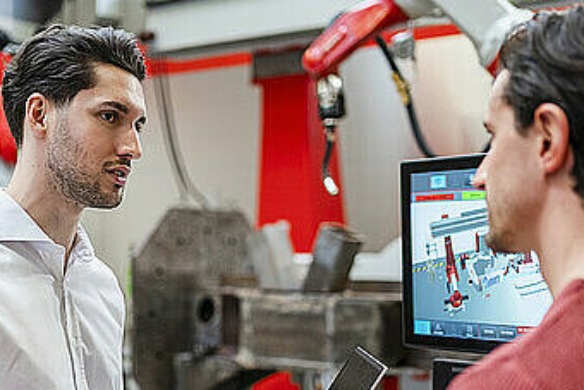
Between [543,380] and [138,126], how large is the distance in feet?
3.14

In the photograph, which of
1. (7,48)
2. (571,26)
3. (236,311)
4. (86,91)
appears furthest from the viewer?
(236,311)

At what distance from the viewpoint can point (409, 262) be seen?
5.95 feet

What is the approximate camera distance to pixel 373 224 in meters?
5.04

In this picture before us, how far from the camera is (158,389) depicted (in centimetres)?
362

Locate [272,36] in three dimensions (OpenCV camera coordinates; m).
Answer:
(-0.09, -0.71, 3.93)

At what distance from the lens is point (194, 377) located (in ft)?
11.8

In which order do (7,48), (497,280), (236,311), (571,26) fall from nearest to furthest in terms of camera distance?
(571,26)
(497,280)
(7,48)
(236,311)

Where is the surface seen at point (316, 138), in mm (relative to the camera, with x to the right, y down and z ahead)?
(143, -326, 5038)

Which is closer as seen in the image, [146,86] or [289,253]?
[289,253]

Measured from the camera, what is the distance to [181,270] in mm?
3790

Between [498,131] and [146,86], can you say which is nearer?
[498,131]

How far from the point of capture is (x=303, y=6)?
3.80 meters

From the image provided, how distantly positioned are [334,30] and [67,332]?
1265 millimetres

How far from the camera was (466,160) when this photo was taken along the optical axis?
1699mm

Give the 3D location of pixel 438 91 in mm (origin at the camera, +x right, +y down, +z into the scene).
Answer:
(798, -558, 4768)

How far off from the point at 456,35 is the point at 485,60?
8.52 ft

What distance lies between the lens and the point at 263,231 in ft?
12.7

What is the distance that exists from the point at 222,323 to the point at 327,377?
1.93 ft

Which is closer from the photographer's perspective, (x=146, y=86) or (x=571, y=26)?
(x=571, y=26)

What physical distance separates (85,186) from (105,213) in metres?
3.78

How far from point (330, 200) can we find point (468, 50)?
1.13m

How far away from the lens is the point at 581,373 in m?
0.61
